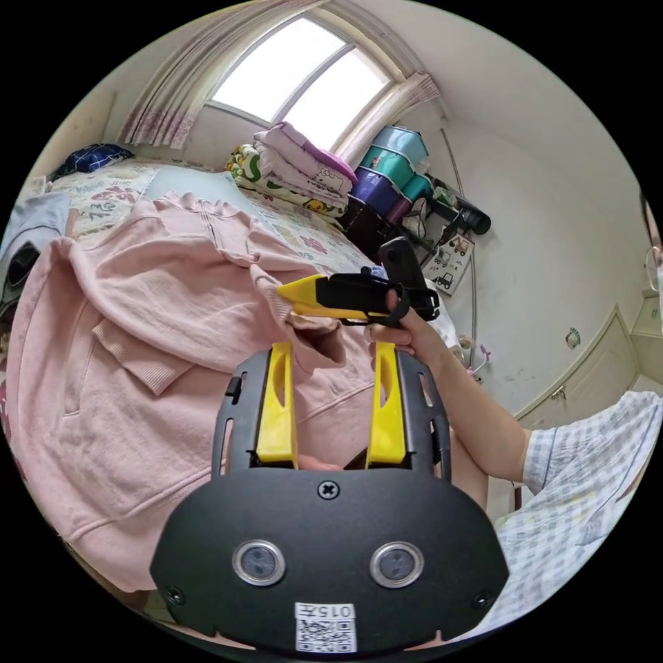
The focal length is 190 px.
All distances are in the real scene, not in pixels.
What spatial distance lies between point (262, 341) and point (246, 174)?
1.480m

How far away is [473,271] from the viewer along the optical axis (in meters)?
2.006

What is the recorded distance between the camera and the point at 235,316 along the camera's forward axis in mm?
277

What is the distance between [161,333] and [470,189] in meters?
3.311

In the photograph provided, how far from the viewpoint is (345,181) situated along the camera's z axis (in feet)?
4.439

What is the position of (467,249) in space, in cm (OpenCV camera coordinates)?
(170.5, -111.8, 195.8)

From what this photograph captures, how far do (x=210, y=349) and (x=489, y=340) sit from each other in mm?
2673

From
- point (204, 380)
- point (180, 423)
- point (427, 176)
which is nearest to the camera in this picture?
point (180, 423)

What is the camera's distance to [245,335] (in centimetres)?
27.1

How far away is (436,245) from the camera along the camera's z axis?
1872 mm

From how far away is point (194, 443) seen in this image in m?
0.153

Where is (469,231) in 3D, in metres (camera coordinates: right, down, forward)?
(1.765, -1.372, 1.911)

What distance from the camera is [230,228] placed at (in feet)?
1.590

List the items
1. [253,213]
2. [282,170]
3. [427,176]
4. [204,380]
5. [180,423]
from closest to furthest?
[180,423] < [204,380] < [253,213] < [282,170] < [427,176]

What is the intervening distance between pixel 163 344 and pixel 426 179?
281.3cm

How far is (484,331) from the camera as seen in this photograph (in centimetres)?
196.2

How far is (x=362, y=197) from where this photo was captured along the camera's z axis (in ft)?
6.012

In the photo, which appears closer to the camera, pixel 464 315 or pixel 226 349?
pixel 226 349

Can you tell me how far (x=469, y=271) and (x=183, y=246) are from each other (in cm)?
277.3

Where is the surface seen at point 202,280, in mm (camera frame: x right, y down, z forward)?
(-230, -102, 287)

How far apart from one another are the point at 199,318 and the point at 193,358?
0.284ft

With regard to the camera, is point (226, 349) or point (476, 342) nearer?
point (226, 349)

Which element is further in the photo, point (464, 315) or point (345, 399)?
point (464, 315)
